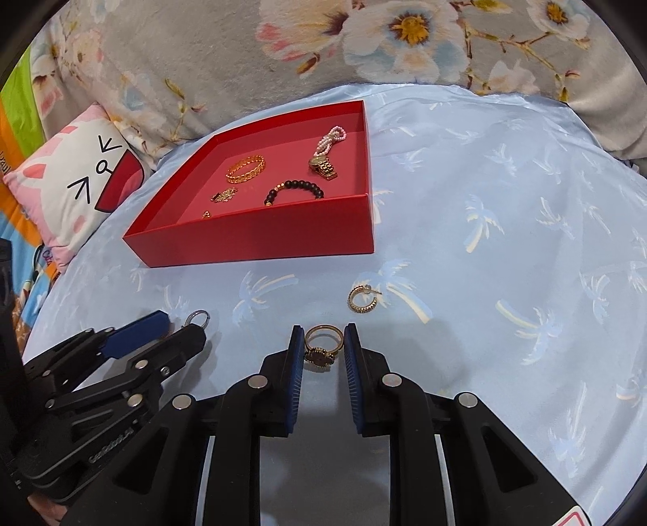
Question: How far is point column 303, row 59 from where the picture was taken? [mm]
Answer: I'd say 328 mm.

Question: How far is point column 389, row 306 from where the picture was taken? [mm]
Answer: I'd say 144 mm.

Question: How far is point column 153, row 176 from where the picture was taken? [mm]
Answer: I'd say 398 mm.

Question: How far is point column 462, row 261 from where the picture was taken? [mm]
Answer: I'd say 151 mm.

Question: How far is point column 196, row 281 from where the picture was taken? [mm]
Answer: I'd say 196 mm.

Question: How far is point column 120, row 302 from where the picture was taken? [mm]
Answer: I'd say 205 mm.

